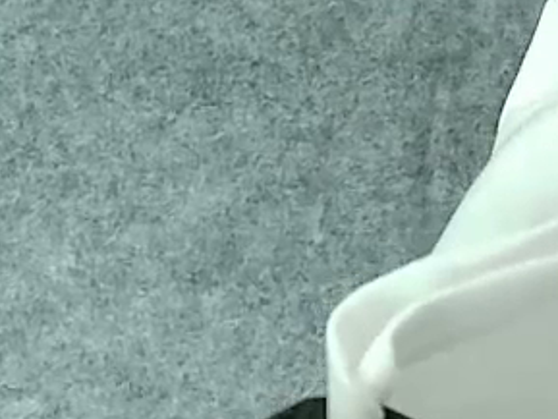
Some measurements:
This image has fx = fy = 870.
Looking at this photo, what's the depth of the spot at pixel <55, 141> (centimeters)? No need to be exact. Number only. 28
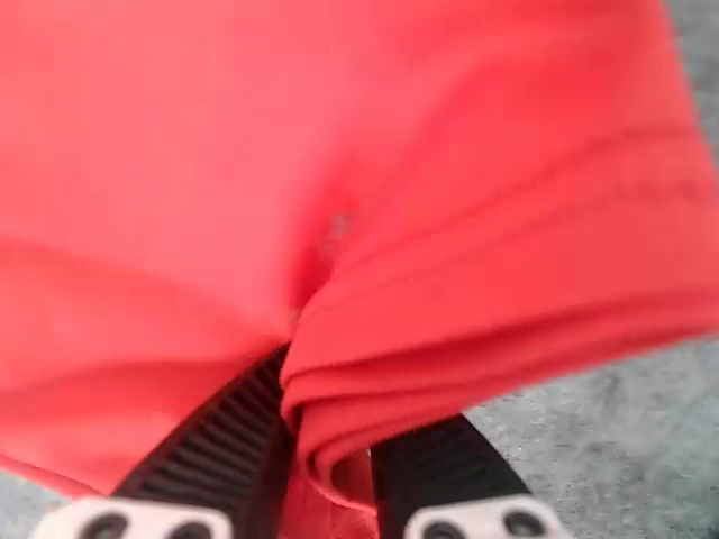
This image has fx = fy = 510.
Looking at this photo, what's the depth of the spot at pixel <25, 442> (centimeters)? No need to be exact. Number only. 15
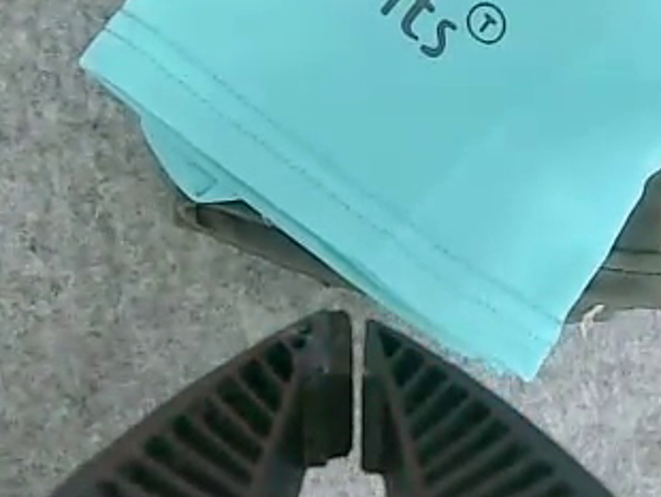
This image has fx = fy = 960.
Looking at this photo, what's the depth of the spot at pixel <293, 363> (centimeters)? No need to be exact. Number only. 13
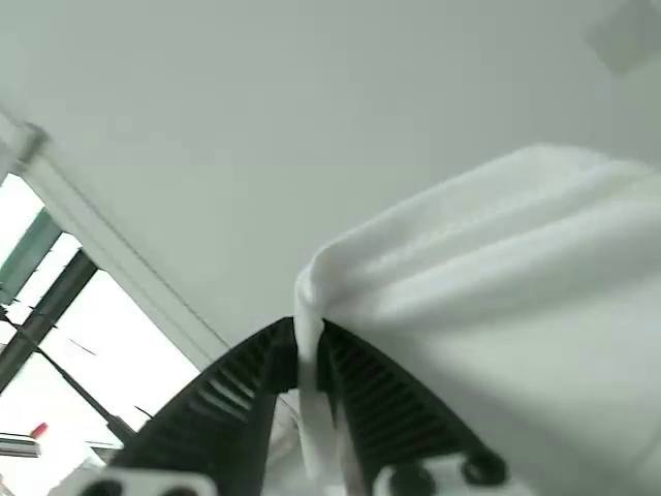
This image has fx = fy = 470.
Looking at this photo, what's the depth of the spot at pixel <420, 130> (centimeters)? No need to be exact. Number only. 57
